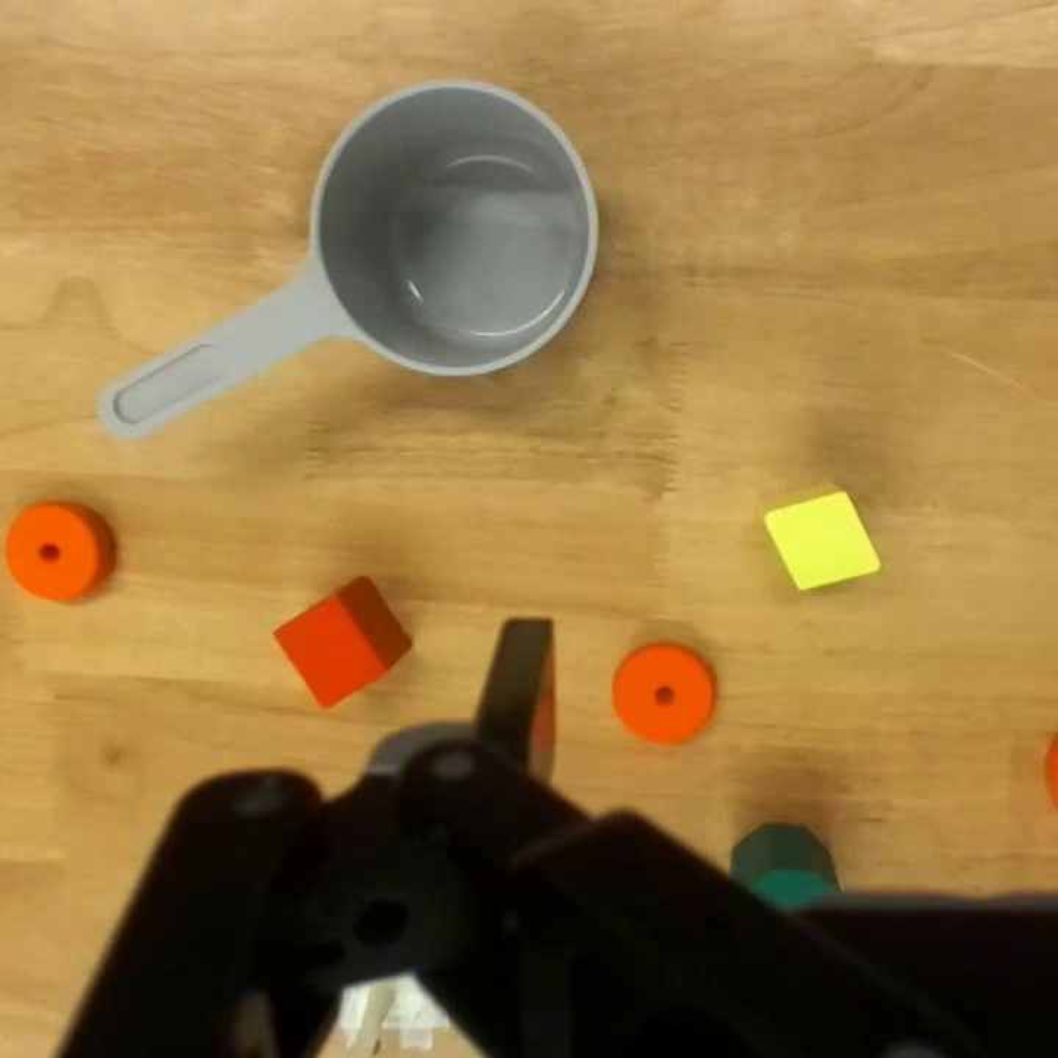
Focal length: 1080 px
1. Suppose the orange block at (334, 645) is to be moved into the yellow block at (825, 542)'s column of the photo. Is the needed shift toward the left?
No.
2. Which sits closer to the frame's left border: the yellow block at (825, 542) or the orange block at (334, 645)?
The orange block.
